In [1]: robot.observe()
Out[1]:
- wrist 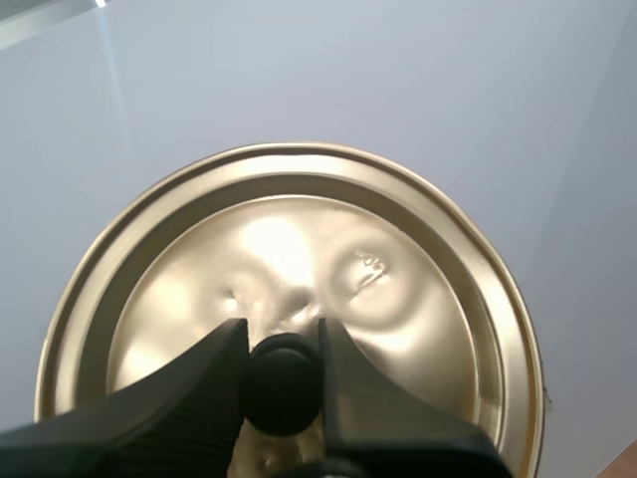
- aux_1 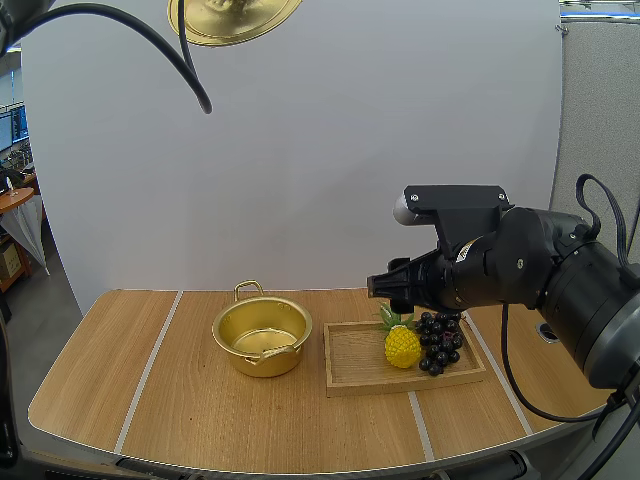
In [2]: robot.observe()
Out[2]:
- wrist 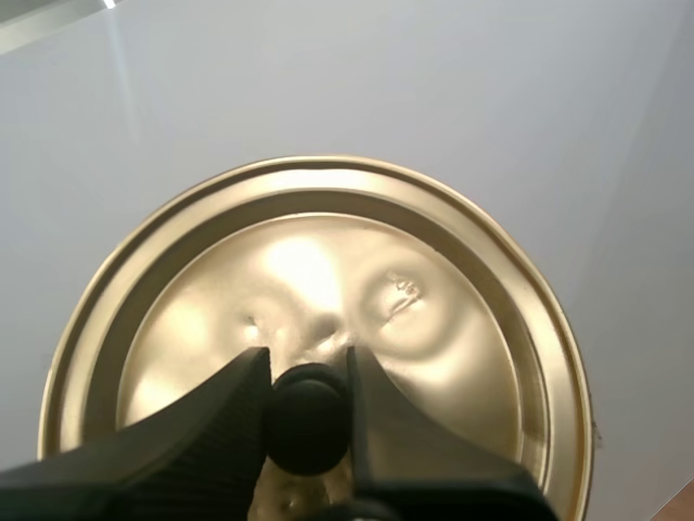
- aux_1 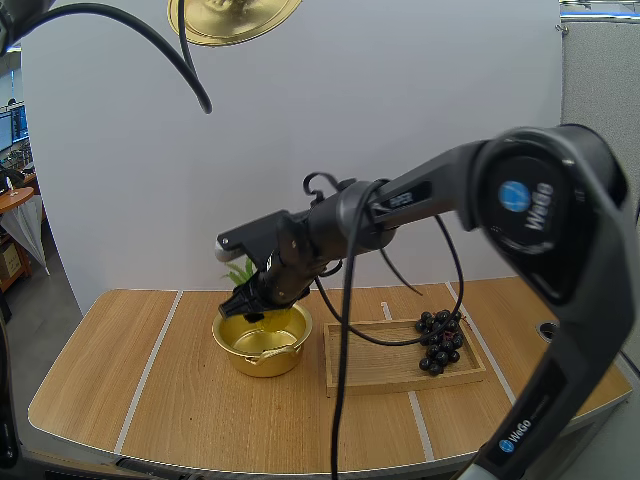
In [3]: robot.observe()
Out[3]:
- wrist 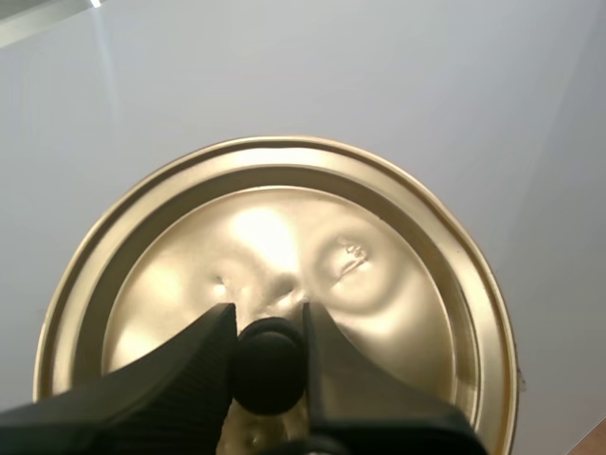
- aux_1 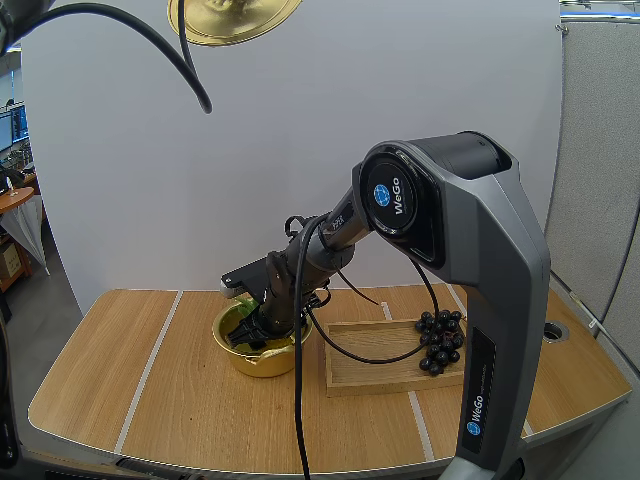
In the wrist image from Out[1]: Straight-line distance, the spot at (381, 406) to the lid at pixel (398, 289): 2.9 inches.
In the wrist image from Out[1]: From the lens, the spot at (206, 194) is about 5.7 inches away.
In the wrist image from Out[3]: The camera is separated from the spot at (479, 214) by 18.7 inches.
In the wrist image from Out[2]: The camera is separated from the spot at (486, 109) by 19.3 inches.
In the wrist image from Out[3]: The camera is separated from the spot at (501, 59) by 20.1 inches.
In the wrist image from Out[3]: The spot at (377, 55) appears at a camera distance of 19.5 inches.
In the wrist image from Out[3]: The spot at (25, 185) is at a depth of 17.1 inches.
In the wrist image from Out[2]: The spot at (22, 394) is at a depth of 16.2 inches.
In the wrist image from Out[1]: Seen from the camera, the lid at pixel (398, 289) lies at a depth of 5.5 inches.
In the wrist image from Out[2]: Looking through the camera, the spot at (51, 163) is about 17.5 inches away.
